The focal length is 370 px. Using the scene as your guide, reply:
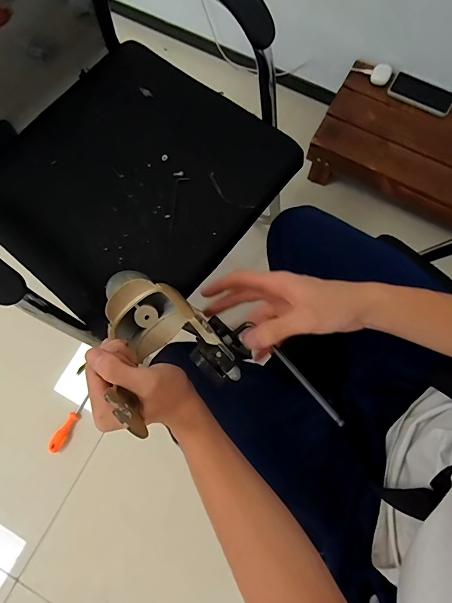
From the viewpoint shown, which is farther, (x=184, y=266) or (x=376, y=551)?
(x=184, y=266)

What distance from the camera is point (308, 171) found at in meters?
1.140

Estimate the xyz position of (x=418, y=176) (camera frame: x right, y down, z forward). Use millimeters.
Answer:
(480, -312, 933)

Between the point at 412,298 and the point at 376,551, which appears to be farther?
the point at 376,551

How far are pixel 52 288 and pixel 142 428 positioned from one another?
408 millimetres

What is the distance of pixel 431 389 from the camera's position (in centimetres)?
44.8

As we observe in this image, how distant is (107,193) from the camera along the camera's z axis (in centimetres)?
64.8

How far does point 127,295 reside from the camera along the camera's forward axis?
0.444m

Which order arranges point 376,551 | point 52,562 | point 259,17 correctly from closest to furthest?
1. point 376,551
2. point 259,17
3. point 52,562

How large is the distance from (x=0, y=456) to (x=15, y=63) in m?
1.375

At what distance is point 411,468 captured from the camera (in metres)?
0.425

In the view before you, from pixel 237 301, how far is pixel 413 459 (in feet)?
0.887

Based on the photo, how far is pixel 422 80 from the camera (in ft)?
3.296

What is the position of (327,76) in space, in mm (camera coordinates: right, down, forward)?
(312, -689, 1147)

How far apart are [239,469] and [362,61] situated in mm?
1135

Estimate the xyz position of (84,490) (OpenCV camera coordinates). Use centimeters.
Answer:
(-37.3, 49.8, 98.5)

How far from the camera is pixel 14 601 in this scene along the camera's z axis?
0.905 metres

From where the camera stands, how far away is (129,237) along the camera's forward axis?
2.069 feet

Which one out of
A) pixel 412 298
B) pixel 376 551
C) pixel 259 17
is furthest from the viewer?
pixel 259 17

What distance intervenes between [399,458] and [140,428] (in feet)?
1.028

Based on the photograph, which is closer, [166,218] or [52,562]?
[166,218]

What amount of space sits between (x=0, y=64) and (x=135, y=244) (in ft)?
4.144

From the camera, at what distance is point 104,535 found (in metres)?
0.962
